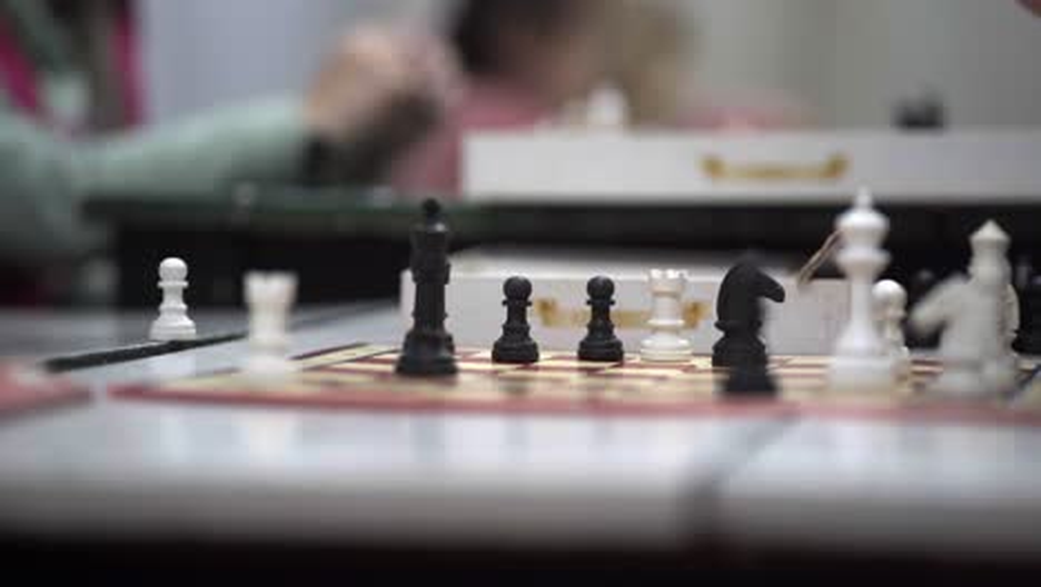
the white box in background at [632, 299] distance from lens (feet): 4.5
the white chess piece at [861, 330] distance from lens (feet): 3.8
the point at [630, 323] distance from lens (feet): 4.5
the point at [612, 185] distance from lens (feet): 5.9
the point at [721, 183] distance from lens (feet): 5.8
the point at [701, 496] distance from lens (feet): 3.1
